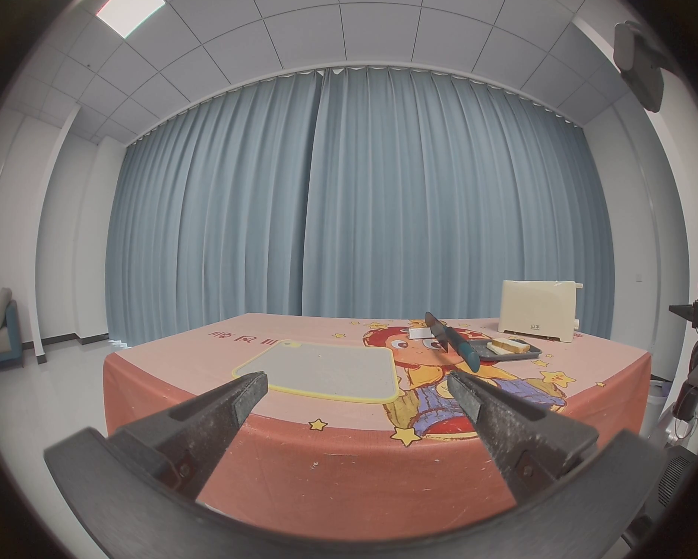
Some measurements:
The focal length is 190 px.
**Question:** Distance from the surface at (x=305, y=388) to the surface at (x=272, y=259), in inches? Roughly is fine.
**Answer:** Best guess: 46 inches.

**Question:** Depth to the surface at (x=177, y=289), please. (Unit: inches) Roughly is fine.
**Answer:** About 54 inches.

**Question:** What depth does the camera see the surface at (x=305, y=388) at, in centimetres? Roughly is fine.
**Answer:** About 25 centimetres.

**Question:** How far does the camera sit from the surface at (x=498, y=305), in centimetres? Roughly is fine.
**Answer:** Close to 119 centimetres.

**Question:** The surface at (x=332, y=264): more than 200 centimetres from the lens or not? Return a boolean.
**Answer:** False

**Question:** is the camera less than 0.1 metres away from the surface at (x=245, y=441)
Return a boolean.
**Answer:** False

